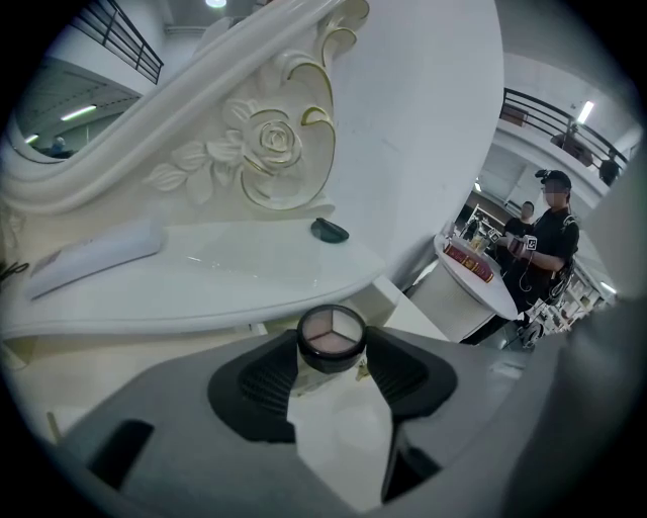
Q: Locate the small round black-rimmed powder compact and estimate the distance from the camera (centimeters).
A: column 332, row 336, 8.6 cm
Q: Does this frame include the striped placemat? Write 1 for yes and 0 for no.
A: 0
